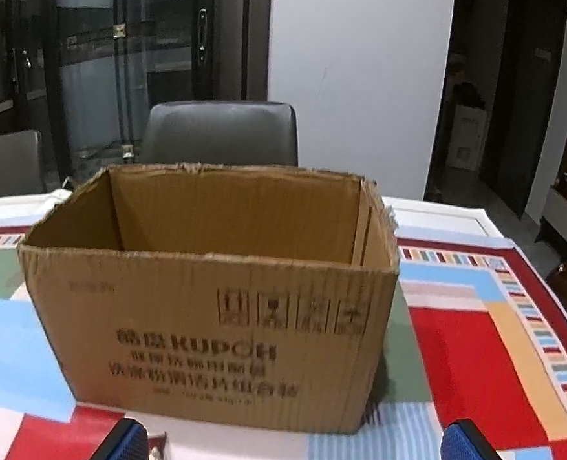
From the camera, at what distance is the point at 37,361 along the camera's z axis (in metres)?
0.315

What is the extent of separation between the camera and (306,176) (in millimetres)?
323

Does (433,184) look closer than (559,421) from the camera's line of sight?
No

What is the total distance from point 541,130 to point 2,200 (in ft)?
9.431

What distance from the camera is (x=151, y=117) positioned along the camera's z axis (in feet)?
3.019

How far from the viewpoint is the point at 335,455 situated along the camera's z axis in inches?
9.73

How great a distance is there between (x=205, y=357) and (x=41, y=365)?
202 millimetres

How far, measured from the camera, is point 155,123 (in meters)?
0.918

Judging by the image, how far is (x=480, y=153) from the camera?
10.531 feet

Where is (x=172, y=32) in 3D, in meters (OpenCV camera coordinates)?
(-0.405, -0.753, 1.324)

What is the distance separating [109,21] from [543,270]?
242.6 centimetres

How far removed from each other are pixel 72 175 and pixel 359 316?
1762mm

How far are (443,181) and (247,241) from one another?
298.6cm

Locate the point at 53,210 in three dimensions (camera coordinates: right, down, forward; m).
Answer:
(-0.164, -0.021, 0.254)

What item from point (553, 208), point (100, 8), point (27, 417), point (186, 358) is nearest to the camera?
point (186, 358)

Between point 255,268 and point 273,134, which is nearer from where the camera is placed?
point 255,268

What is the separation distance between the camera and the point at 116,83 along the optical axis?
4.671 feet

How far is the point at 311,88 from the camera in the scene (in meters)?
1.285

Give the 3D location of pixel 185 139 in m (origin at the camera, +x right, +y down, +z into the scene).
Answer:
(-0.231, -0.221, 0.916)

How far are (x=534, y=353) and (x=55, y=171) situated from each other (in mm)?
1895

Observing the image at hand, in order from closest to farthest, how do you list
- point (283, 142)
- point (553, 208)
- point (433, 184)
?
point (283, 142)
point (553, 208)
point (433, 184)

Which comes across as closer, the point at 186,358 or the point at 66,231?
the point at 186,358

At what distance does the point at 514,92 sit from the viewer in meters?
2.679
